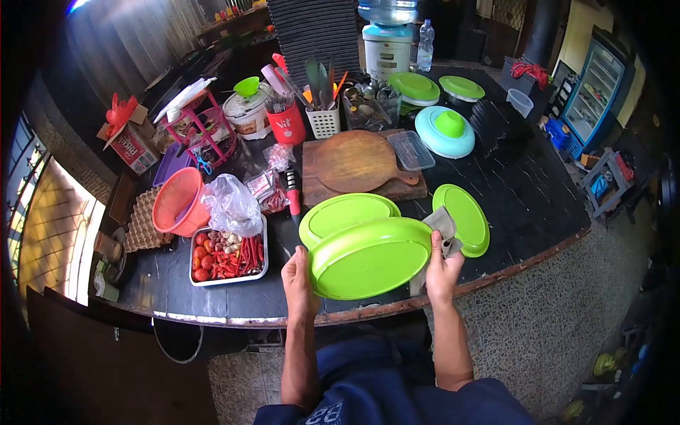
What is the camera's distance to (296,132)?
2.471 feet

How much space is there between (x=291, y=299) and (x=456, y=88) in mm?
1026

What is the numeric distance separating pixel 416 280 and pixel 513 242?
1.424ft

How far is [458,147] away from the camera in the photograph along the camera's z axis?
2.231 ft

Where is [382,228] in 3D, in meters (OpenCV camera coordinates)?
(0.064, 0.026, 0.333)

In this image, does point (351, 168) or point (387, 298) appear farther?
point (351, 168)

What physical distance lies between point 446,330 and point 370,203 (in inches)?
13.07

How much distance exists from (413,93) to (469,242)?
597mm

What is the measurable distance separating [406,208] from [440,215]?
290mm

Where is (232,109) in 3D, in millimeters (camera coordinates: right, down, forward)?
(-435, -404, 716)

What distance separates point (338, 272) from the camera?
342 mm

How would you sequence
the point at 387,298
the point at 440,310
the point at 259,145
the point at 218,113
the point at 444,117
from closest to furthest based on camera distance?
the point at 440,310 → the point at 387,298 → the point at 444,117 → the point at 218,113 → the point at 259,145

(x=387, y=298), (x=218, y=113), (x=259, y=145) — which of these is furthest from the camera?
(x=259, y=145)

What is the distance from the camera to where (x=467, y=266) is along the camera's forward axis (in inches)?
20.51

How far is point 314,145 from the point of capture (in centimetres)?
72.5

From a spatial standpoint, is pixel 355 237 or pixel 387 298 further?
pixel 387 298

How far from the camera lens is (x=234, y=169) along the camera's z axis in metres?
0.79

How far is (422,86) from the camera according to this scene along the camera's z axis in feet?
2.45

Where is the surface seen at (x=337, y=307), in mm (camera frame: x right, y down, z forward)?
(-13, 243, 512)

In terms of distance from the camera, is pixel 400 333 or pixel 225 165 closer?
pixel 400 333

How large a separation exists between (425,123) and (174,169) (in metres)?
1.16

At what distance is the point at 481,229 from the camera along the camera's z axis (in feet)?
1.74

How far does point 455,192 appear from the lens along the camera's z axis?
592mm
